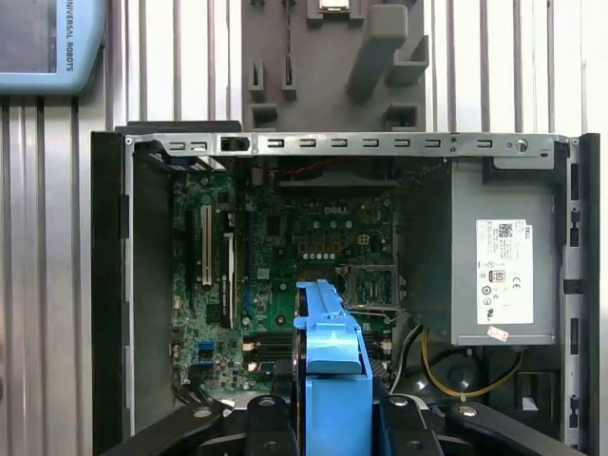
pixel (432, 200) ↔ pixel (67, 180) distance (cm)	40.0
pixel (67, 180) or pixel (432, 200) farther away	pixel (67, 180)
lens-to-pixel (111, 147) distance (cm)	25.9
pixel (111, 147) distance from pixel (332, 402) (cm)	22.8
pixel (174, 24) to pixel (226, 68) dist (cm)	8.1
